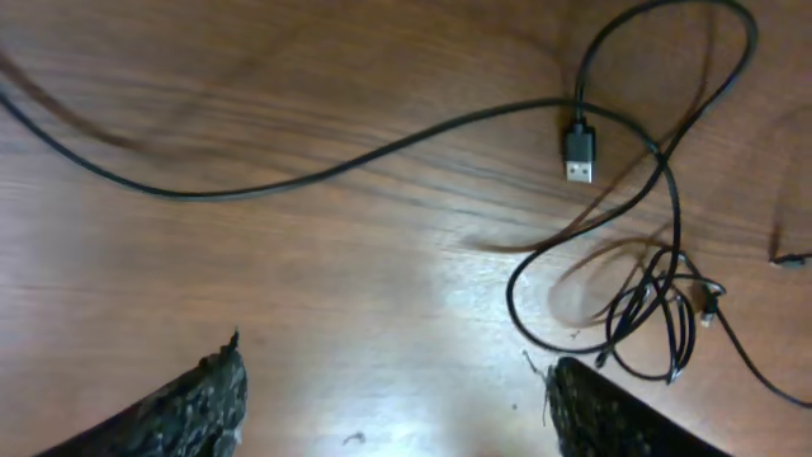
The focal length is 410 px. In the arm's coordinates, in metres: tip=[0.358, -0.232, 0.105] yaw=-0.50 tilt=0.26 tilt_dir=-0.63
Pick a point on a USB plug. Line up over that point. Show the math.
USB plug: at (577, 150)
Going straight down, the gripper lands at: (343, 192)
Offset right in the picture ≈ 0.115 m
Offset up in the picture ≈ 0.015 m
Picture right, in the arm's axes = (cos(yaw), sin(yaw)) = (cos(-0.50), sin(-0.50)) = (0.878, -0.479)
Picture up, in the arm's axes = (-sin(yaw), cos(yaw)) = (0.479, 0.878)
Move = offset right × picture right + offset up × picture up = 0.115 × (0.878, -0.479) + 0.015 × (0.479, 0.878) = (0.108, -0.042) m
Goal = tip + move = (0.358, -0.232) + (0.108, -0.042) = (0.466, -0.274) m
Distance to move = √(0.108² + (-0.042)²) = 0.116 m
Lined up before the move (within 0.02 m)? 0.116 ≥ 0.02, so no
